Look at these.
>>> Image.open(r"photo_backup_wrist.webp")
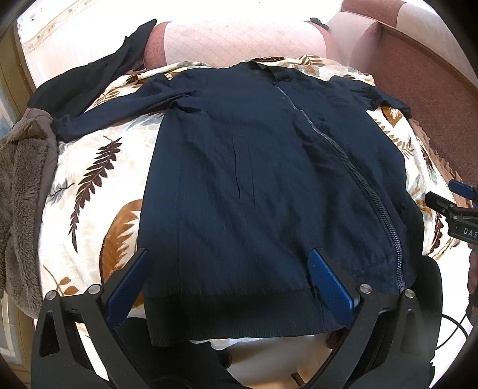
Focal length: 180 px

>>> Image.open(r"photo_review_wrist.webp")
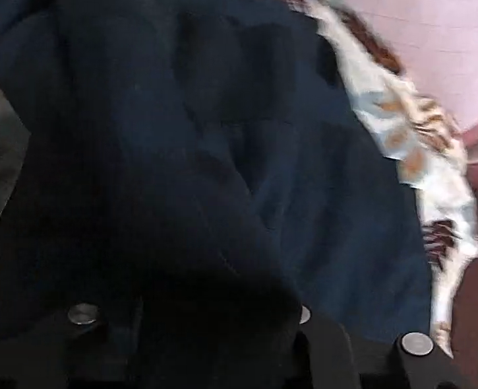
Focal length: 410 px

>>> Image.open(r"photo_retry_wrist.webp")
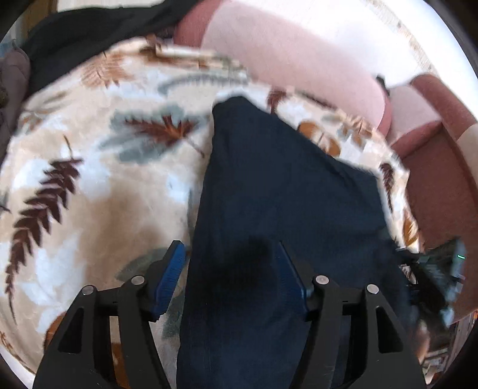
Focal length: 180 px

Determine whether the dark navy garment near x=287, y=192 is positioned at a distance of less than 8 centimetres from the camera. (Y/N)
N

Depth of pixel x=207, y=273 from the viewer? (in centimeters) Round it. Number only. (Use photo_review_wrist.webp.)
10

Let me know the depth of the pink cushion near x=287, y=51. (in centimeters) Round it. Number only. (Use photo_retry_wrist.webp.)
36

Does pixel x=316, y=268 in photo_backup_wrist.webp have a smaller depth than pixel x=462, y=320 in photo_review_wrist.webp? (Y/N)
Y

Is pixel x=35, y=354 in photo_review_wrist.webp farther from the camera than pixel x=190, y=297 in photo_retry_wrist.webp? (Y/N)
N

